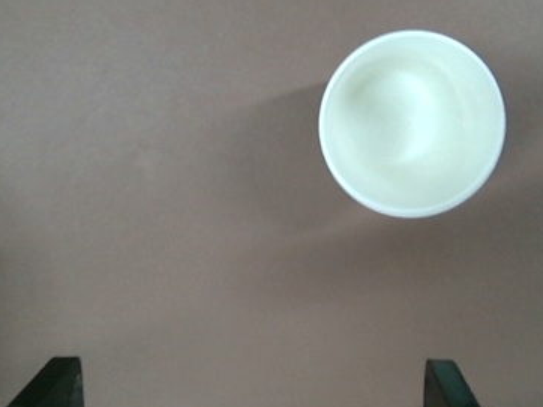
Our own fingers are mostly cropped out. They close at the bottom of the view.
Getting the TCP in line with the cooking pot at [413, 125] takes 7.8 cm to the right and 7.4 cm up.
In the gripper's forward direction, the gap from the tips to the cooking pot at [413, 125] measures 16.3 cm.
